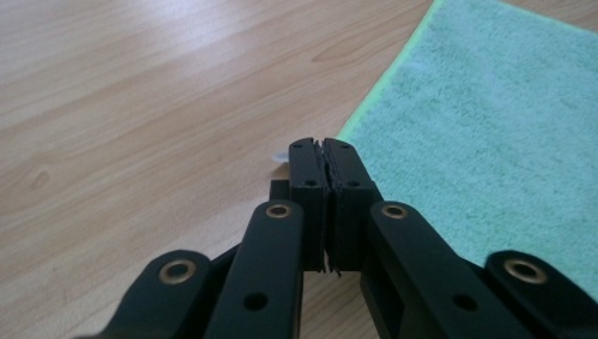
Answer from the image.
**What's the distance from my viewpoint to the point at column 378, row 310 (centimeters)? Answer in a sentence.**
The point at column 378, row 310 is at a depth of 7.5 centimeters.

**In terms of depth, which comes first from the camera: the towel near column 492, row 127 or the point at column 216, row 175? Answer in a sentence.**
Depth-wise, of the towel near column 492, row 127 and the point at column 216, row 175, the nearer is the point at column 216, row 175.

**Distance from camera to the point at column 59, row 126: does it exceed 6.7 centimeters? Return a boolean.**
true

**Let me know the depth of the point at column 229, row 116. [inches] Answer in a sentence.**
Seen from the camera, the point at column 229, row 116 lies at a depth of 6.5 inches.

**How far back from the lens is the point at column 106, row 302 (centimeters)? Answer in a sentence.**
The point at column 106, row 302 has a depth from the camera of 12.0 centimeters.

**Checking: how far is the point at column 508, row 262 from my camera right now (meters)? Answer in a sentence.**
The camera is separated from the point at column 508, row 262 by 0.063 meters.

